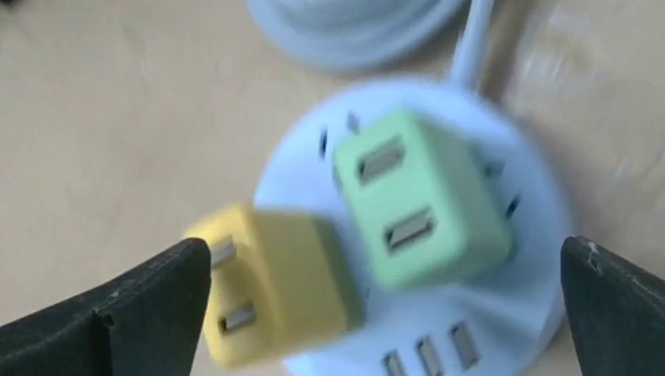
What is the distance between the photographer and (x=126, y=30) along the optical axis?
0.300m

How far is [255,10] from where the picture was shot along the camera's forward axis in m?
0.242

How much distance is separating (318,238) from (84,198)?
17.0 centimetres

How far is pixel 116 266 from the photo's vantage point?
28.7 cm

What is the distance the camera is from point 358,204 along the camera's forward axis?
139mm

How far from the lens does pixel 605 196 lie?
17.8 centimetres

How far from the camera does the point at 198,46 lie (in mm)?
274

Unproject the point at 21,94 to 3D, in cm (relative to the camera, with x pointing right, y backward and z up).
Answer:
(-16.9, -33.8, 5.1)

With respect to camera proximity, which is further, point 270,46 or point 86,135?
point 86,135

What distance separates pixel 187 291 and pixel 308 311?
0.040 metres

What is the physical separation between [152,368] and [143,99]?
196mm

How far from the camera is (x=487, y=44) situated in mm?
204

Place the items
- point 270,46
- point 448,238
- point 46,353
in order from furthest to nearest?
1. point 270,46
2. point 448,238
3. point 46,353

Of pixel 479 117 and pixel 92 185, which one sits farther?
pixel 92 185

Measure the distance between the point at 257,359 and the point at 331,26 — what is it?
0.119 m

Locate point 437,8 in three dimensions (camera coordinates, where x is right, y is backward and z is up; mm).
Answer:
(35, -194, 60)

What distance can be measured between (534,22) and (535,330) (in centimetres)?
10.4

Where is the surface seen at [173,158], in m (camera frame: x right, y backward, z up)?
(-0.071, -0.275, 0.014)

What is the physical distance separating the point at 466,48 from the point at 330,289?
0.290ft

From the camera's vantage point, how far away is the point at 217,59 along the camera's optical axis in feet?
0.879

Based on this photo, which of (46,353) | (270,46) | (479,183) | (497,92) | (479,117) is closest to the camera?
(46,353)

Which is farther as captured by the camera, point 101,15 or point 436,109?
point 101,15

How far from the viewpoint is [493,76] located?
201 millimetres
